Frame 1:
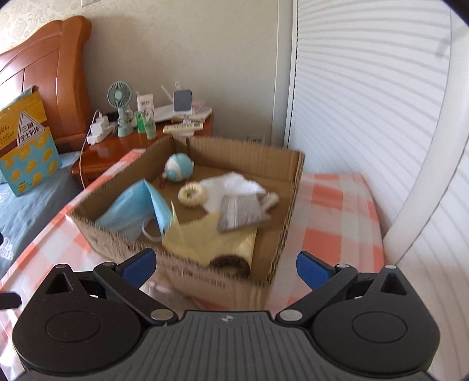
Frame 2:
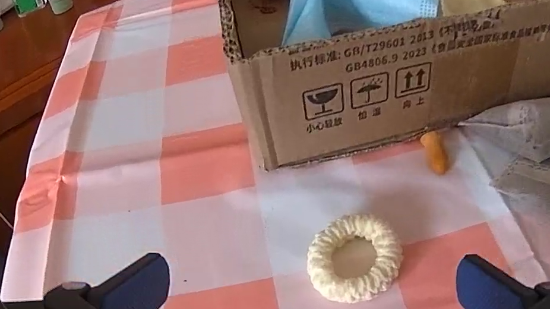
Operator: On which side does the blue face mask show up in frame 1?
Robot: left
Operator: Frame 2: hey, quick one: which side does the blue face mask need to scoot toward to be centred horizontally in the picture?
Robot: left
